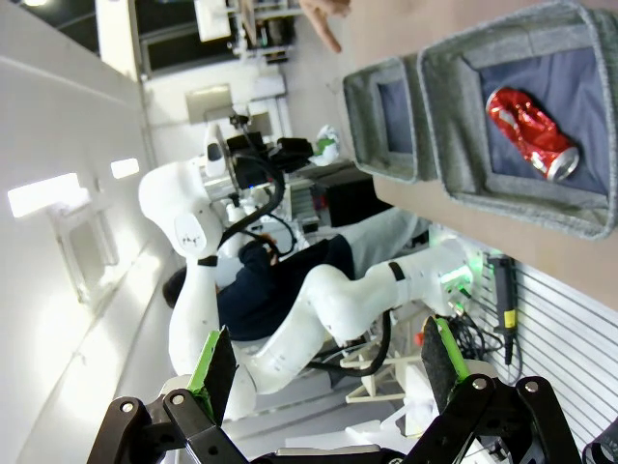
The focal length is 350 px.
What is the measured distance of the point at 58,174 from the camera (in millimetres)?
2354

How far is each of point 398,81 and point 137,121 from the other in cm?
550.6

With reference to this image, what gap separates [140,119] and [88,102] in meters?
2.19

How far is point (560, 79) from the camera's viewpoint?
293 millimetres

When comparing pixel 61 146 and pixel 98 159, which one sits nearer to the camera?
pixel 61 146

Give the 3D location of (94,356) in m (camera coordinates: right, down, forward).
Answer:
(-1.576, 0.850, 2.196)

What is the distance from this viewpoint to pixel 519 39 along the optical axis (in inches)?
12.66

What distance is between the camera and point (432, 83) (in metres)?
0.45

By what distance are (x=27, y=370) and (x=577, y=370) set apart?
2273mm

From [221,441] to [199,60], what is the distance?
254.71 inches

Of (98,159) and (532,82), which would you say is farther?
(98,159)

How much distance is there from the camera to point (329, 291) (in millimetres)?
769

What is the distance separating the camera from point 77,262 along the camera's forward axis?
238.4cm

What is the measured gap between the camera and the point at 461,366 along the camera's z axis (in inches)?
4.10

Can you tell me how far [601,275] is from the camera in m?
0.31

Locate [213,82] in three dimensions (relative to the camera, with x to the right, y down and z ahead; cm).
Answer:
(-161.2, -271.3, 555.3)

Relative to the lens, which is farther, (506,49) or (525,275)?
(525,275)
